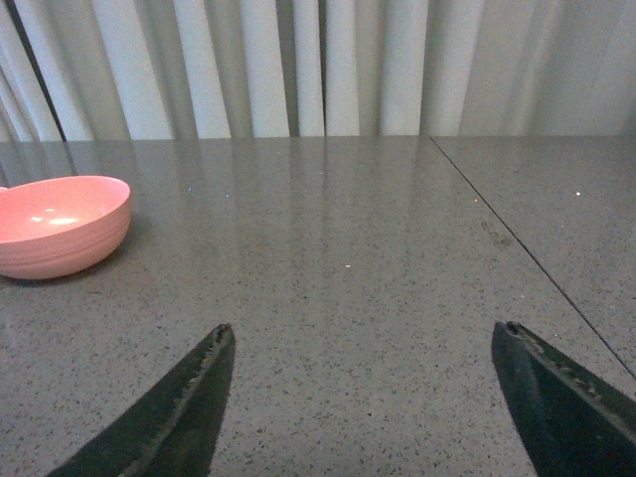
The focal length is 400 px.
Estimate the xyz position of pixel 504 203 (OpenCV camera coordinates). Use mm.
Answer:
(218, -47, 463)

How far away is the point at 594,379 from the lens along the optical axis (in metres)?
0.076

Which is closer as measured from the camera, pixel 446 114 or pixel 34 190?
pixel 34 190

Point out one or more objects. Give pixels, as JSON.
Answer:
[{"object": "bowl", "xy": [61, 225]}]

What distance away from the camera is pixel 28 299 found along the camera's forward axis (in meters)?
0.314

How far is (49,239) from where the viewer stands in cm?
28.4

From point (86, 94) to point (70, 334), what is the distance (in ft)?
1.888

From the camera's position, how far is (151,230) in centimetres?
41.5

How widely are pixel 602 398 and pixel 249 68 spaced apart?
0.690 metres

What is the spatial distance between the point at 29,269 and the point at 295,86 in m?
0.522

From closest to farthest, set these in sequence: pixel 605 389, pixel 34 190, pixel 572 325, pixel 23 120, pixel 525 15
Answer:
pixel 605 389 < pixel 572 325 < pixel 34 190 < pixel 525 15 < pixel 23 120

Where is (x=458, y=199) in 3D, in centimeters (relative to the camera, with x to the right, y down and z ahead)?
(16.8, -5.3, 47.3)

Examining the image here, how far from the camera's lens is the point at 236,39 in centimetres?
64.5

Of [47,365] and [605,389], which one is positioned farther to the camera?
[47,365]

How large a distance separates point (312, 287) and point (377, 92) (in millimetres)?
503

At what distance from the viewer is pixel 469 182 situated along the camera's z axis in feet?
1.709

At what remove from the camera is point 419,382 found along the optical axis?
0.786 ft

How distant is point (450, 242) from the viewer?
1.260ft
